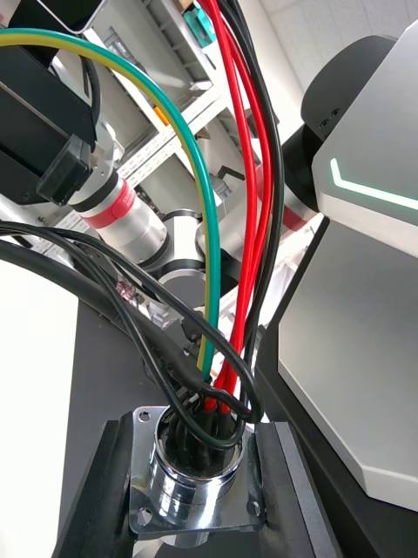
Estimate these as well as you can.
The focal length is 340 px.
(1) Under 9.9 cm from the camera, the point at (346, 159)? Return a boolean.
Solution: False
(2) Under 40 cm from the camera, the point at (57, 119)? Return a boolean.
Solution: True
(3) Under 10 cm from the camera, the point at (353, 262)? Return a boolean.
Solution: False
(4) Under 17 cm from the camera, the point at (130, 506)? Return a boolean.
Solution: True
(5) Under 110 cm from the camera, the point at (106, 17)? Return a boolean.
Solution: False
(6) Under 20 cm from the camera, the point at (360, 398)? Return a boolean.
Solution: True
